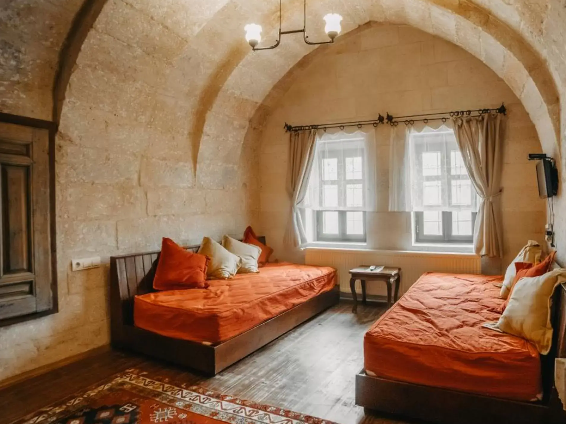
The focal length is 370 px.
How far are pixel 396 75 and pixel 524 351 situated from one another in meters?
3.82

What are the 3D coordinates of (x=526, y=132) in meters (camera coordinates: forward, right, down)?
(3.98, 2.87, -0.93)

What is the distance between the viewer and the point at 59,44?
10.9 feet

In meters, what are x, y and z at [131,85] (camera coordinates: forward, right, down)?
(3.81, -1.46, -1.25)

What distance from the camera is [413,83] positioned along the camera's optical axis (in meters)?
4.64

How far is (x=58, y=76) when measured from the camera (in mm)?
3438

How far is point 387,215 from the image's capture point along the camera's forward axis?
493cm

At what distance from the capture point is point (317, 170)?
5472mm

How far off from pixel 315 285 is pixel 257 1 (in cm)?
321

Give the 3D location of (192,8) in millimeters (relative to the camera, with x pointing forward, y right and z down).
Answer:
(3533, -825, -1923)

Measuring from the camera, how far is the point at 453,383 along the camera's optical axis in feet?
6.96

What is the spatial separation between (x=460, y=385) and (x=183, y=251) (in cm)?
307

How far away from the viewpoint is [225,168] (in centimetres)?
527

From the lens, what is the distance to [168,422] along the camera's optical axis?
247 cm

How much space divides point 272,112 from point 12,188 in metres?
3.48

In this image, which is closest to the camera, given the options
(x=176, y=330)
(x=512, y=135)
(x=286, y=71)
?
(x=176, y=330)

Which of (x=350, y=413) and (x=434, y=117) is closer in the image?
(x=350, y=413)

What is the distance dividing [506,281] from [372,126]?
8.69 ft

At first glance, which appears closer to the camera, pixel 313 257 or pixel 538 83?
pixel 538 83

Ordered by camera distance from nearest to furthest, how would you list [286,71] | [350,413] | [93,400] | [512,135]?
[350,413] → [93,400] → [512,135] → [286,71]

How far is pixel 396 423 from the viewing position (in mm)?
2267

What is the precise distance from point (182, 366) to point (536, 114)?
161 inches

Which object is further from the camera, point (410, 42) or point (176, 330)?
point (410, 42)
